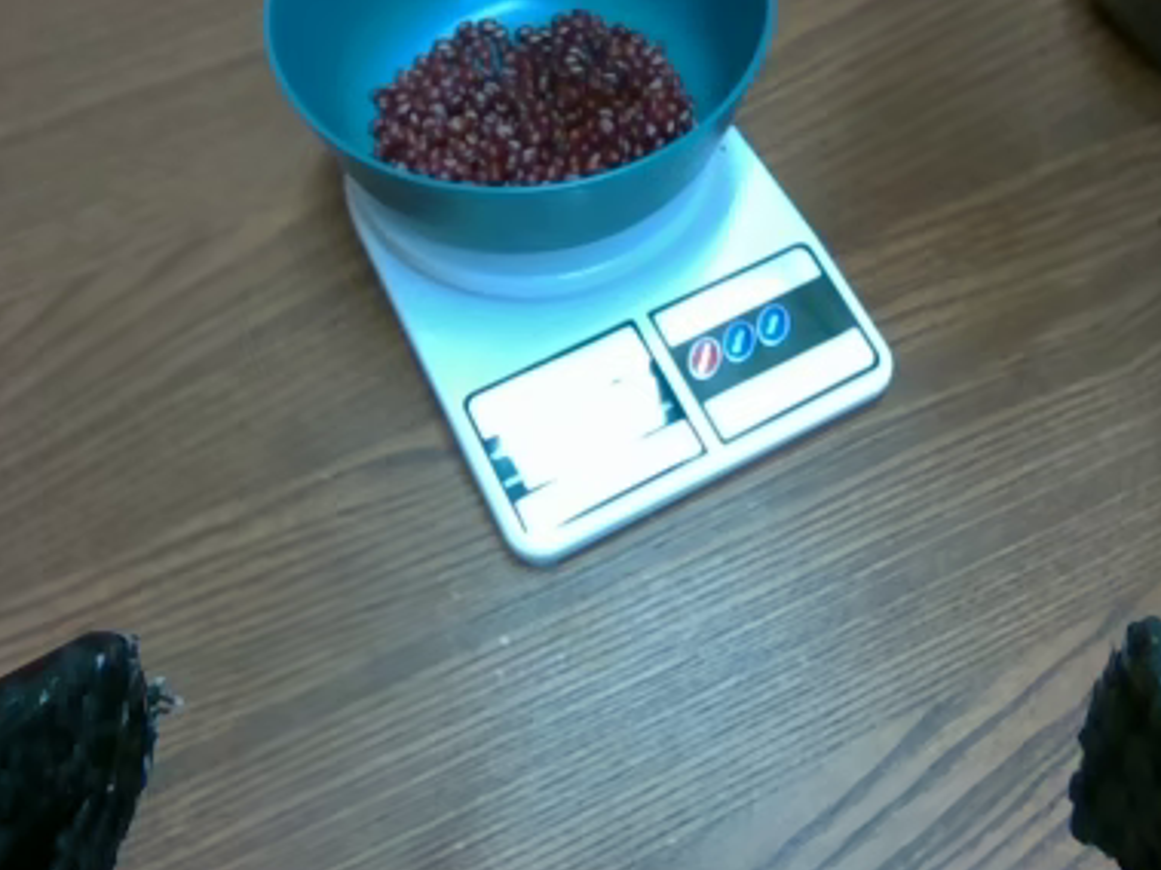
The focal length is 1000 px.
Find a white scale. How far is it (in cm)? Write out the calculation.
Location: (635, 356)
Edges: (429, 382), (788, 203)
Size in pixels = √((788 - 429)² + (382 - 203)²) = 401 px
True size ≈ 15.1 cm
Depth = focal length × true size / size in pixels = 1000 × 15.1 / 401 = 37.7 cm
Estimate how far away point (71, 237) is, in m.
0.405
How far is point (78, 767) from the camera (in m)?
0.085
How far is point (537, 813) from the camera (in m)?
0.304
